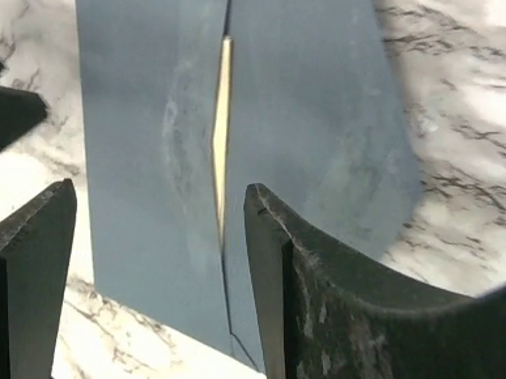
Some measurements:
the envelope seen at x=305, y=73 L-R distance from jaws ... 5.4 cm to the right
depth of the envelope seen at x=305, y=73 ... 19.3 cm
